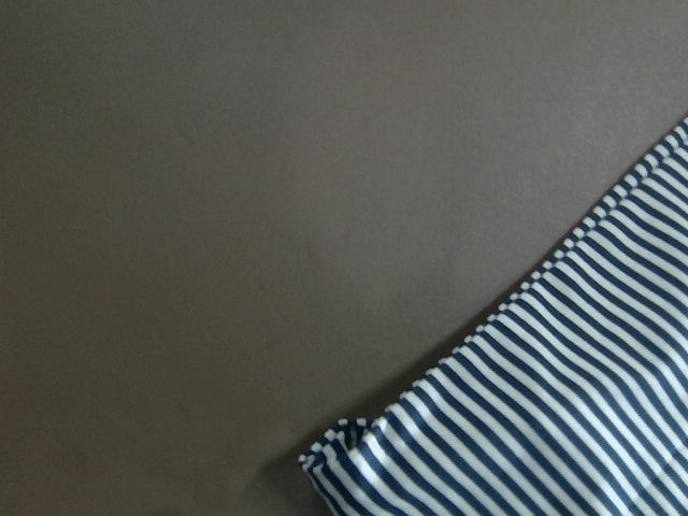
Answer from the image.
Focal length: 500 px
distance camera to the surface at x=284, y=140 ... 181 millimetres
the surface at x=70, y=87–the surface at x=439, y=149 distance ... 133 millimetres
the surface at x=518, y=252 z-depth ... 185 millimetres
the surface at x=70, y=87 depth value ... 173 millimetres
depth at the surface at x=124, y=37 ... 177 millimetres
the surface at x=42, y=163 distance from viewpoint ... 170 millimetres
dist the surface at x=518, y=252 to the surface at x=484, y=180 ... 30 millimetres
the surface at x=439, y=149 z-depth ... 186 millimetres
